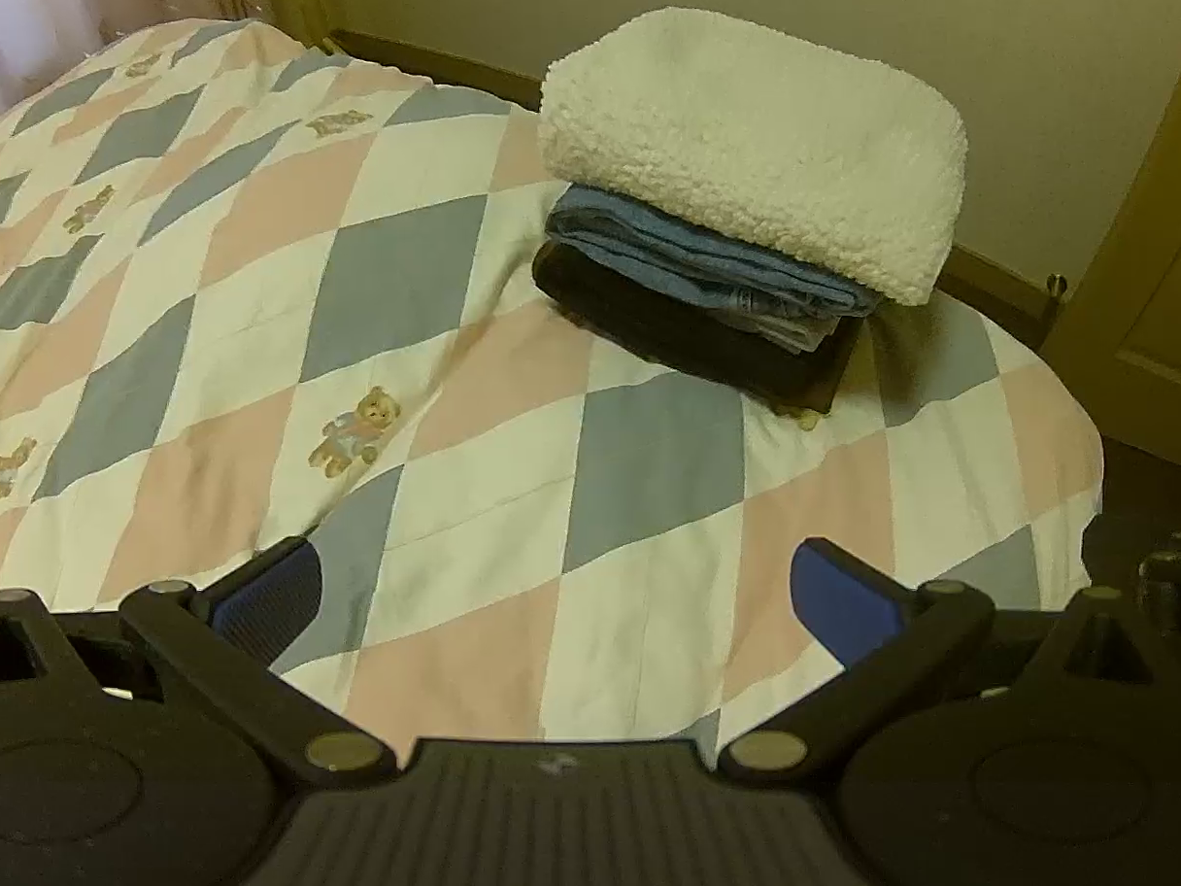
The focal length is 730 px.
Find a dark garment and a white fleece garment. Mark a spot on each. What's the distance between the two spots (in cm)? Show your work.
Dark garment: at (660, 329), depth ≈ 54.6 cm
White fleece garment: at (801, 150), depth ≈ 42.4 cm
Offset in the image plane ≈ 13.2 cm
Depth offset = 54.6 - 42.4 = 12.2 cm
Distance = √(offset in the image plane² + depth offset²) = √(13.2² + 12.2²) = 18.0 cm
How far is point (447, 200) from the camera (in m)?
0.63
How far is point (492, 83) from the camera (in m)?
1.92
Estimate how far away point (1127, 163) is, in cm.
104.6
